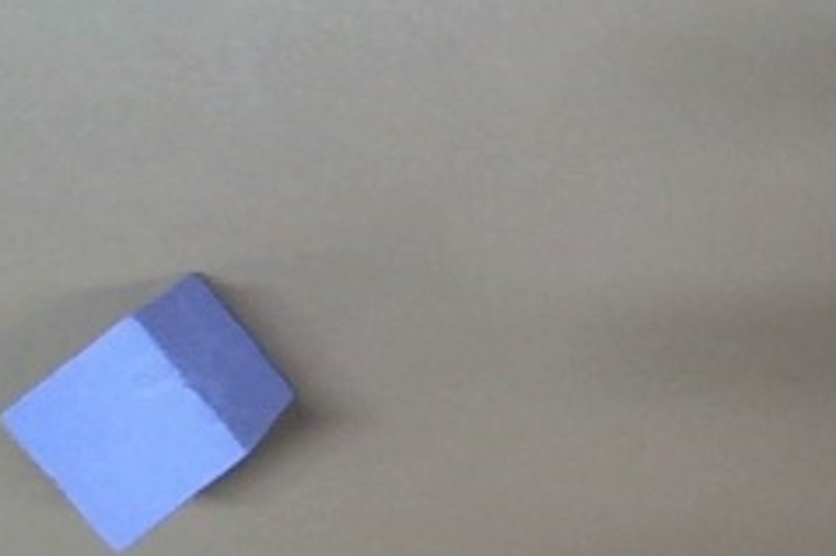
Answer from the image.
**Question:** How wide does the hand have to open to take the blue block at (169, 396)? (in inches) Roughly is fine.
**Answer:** 3 in

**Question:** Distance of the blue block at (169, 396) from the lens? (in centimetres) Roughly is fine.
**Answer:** 43 cm

